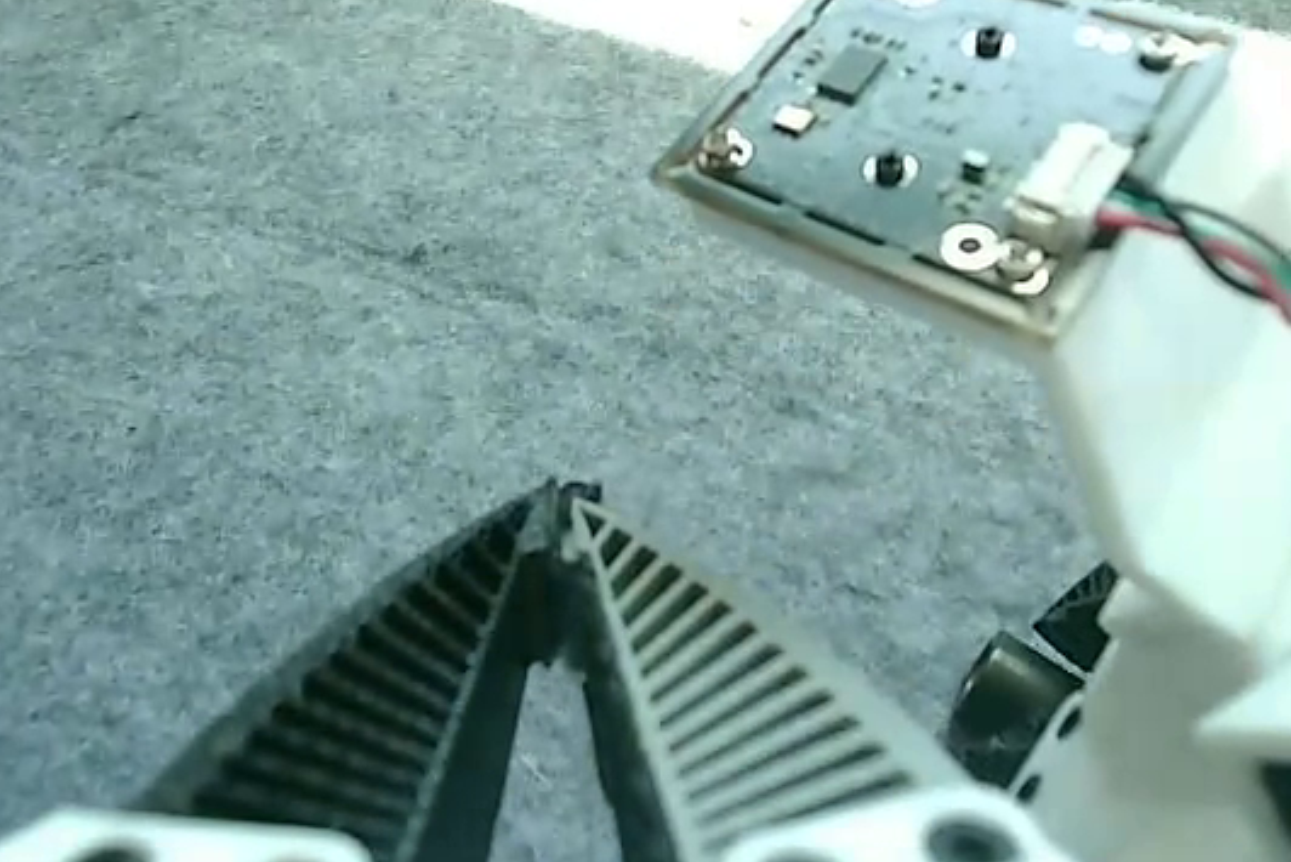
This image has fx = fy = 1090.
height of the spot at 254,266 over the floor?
0 millimeters
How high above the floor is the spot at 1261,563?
103 millimeters
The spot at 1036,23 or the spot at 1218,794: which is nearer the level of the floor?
the spot at 1218,794
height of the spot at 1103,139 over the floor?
134 millimeters
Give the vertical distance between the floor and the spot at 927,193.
130 millimeters
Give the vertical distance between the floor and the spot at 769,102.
128 millimeters
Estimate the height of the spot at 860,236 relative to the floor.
129 millimeters
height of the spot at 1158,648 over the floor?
89 millimeters
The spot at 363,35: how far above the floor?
0 millimeters
